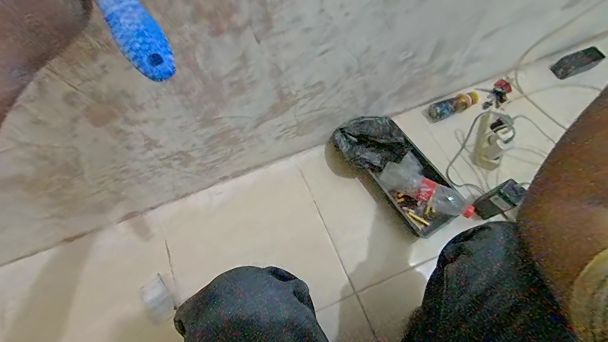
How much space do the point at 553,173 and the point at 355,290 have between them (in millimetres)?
503

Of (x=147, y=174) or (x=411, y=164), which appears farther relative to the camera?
(x=411, y=164)

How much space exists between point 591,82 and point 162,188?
135.8cm

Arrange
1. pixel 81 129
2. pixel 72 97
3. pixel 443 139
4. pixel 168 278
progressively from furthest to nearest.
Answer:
pixel 443 139 → pixel 168 278 → pixel 81 129 → pixel 72 97

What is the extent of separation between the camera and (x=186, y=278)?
74.8 cm

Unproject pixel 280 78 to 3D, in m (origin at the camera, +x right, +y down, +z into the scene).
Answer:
(-0.045, -0.180, 0.564)

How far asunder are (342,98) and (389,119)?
18.4cm

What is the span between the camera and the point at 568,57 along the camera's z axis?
93.6 cm

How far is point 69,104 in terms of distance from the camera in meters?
0.432

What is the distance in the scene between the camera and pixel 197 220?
2.650 ft

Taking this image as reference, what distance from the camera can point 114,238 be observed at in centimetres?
81.2

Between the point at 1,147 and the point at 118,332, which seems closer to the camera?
the point at 1,147

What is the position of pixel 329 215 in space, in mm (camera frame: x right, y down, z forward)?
(68, 122, 794)

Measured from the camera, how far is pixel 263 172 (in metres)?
0.829

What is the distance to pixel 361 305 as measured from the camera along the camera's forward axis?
0.705 metres

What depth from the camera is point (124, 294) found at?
2.506ft

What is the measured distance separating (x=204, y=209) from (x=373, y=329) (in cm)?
53.3

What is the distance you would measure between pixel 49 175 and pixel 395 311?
2.583 ft

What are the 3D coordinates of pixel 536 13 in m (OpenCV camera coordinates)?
(0.599, -0.406, 0.750)

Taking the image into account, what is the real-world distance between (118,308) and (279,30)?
77.9 cm

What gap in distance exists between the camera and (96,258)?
800 millimetres

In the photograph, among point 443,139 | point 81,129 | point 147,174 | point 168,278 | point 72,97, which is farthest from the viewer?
point 443,139

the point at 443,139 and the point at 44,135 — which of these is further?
the point at 443,139
